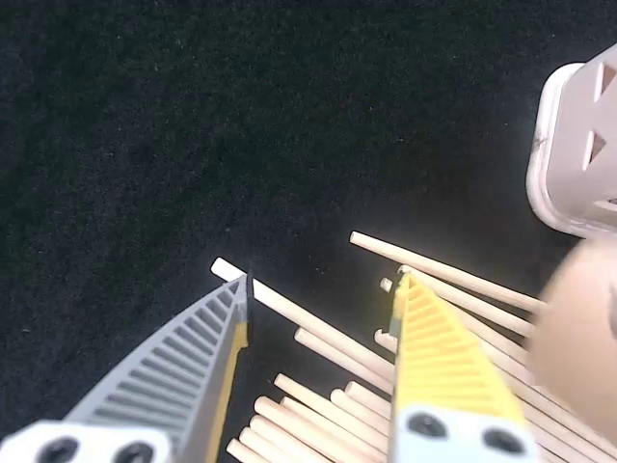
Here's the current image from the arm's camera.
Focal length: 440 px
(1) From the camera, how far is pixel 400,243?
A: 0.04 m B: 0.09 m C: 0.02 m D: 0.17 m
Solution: D
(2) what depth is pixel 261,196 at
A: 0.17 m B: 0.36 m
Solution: A
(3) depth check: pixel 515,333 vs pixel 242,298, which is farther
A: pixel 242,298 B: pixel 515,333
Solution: B
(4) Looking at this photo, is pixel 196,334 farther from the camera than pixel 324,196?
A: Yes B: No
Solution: B
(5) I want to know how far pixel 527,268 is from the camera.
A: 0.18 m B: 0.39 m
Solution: A
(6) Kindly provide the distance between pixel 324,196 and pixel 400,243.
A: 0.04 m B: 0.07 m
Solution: A
